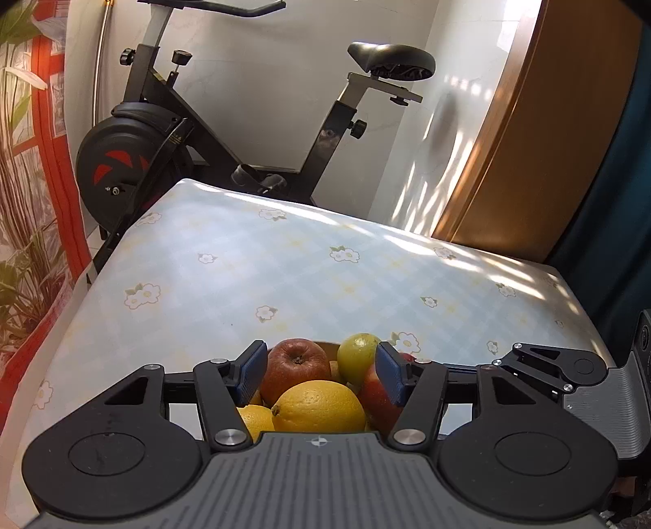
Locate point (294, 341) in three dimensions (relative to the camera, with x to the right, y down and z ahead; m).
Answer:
(-0.021, 0.054, 0.243)

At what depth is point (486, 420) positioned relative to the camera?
60 mm

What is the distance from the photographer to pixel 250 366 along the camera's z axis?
10.9cm

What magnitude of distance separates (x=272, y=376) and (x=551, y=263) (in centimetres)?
77.1

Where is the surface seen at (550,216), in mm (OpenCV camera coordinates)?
(527, -135, 538)

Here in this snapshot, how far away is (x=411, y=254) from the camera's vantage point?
48.3 cm

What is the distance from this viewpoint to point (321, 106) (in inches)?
37.12

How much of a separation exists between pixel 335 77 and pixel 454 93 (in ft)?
1.455

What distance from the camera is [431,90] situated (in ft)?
2.395

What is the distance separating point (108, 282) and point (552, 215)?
32.80 inches

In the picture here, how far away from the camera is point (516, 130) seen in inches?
16.52

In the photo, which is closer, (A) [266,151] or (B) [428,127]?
(B) [428,127]

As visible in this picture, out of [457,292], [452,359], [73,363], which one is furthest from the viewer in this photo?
[457,292]

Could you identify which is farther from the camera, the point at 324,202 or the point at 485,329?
the point at 324,202

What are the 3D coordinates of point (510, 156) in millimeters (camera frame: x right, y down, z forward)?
(357, -223, 457)

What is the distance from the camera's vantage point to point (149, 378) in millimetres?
80

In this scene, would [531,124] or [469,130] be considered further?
[469,130]

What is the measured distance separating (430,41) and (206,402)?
3.655 feet

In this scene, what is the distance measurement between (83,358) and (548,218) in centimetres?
85.0

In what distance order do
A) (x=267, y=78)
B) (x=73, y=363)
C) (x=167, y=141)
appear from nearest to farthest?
1. (x=73, y=363)
2. (x=167, y=141)
3. (x=267, y=78)

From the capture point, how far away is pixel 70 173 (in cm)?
49.4

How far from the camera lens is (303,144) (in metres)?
1.039

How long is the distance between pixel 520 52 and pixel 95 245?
1463 mm
